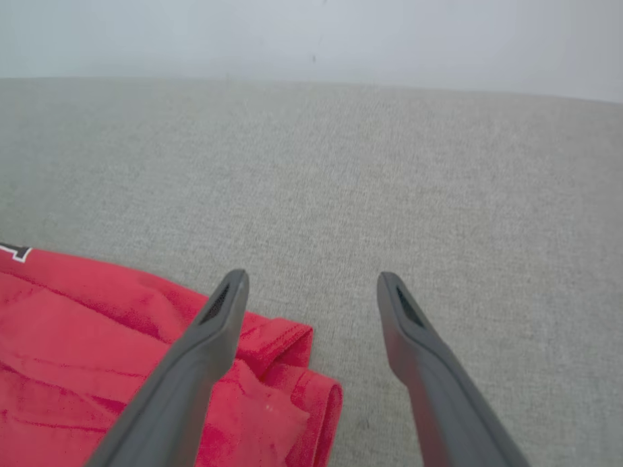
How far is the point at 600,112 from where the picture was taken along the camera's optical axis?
306mm

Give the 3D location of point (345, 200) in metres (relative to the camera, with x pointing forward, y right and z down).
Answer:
(0.242, 0.025, -0.024)

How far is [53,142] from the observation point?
1.040ft

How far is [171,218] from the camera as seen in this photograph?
0.798 ft

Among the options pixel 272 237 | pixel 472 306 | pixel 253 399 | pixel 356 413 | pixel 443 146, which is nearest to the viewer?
pixel 253 399

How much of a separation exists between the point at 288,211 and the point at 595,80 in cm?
57.0

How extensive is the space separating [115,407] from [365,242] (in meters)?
0.16

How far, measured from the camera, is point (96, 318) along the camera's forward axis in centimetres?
17.9

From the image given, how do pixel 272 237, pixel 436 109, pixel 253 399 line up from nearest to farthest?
pixel 253 399
pixel 272 237
pixel 436 109

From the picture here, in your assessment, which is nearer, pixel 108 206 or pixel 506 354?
pixel 506 354

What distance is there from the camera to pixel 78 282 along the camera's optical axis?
202 mm

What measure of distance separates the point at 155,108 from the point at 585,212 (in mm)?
390

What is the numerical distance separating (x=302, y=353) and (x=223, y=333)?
103mm

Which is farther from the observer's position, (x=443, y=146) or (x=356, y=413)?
(x=443, y=146)

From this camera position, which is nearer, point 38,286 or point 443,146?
point 38,286

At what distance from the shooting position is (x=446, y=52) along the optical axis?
51.5 cm

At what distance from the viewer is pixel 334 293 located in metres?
0.20

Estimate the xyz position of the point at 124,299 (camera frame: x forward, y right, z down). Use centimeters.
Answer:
(19.1, -10.8, 3.8)

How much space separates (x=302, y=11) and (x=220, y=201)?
42.4 centimetres

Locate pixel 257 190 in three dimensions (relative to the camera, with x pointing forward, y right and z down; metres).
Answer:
(0.254, -0.041, -0.033)

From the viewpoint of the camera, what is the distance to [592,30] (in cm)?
44.2

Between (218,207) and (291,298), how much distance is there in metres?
0.09

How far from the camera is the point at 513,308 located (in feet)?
0.62
